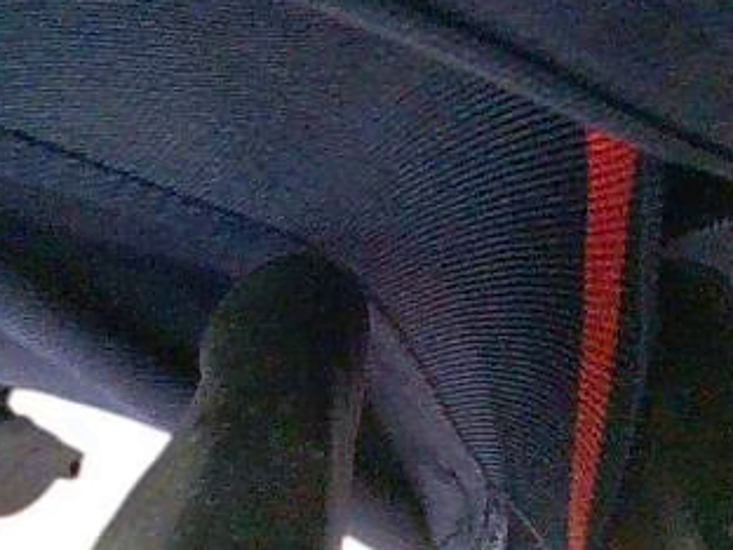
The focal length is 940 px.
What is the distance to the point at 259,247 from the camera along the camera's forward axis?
0.332 feet

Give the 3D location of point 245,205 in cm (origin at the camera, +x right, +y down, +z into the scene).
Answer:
(-1.2, -0.7, 9.8)

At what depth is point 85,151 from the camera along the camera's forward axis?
96mm

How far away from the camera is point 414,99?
8.4 cm

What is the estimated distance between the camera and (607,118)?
6.7 cm

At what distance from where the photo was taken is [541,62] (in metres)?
0.06

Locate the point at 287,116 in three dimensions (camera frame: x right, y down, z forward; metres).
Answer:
(-0.008, -0.015, 0.092)

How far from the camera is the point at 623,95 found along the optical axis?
6.6cm

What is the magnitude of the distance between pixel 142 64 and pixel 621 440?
58 mm

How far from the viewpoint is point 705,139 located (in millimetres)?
68

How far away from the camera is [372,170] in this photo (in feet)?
0.30

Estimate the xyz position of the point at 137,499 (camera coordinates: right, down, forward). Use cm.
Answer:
(-1.6, 1.6, 6.6)

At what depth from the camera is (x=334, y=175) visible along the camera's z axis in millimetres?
93
